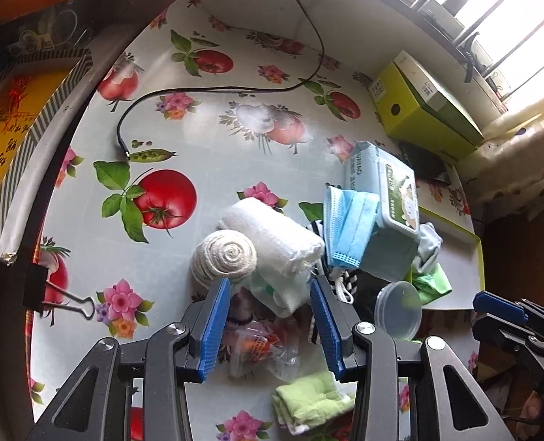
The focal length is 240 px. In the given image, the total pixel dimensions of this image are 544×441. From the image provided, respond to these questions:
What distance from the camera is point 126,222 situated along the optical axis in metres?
0.21

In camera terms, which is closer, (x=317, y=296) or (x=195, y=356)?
(x=195, y=356)

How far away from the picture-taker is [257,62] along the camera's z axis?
36.2 centimetres

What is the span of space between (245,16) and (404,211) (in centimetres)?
45.8

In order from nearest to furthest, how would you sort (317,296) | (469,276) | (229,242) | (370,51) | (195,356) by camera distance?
(195,356) < (317,296) < (229,242) < (469,276) < (370,51)

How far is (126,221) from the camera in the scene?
0.21 m

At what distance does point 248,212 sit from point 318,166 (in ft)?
0.46

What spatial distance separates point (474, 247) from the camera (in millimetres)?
395

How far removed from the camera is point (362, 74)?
18.44 inches

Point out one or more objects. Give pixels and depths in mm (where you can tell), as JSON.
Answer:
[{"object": "crinkled plastic bag", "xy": [262, 347], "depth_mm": 191}, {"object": "white rolled towel", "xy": [274, 232], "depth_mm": 204}, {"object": "cream rolled cloth", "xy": [226, 258], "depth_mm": 159}, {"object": "black cable", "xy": [210, 89]}, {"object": "binder clip", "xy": [60, 299]}]

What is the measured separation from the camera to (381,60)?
0.42m

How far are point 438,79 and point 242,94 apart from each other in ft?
1.42

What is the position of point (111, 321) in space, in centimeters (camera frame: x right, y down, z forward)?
(-15.2, 9.6, 17.8)

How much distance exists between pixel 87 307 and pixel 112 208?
10.5 cm

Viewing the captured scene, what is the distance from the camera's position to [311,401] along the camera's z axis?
0.18 meters

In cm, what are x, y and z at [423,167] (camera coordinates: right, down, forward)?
(30.6, -10.7, 41.4)

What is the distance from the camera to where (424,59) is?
0.38m

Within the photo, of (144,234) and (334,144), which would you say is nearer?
(144,234)
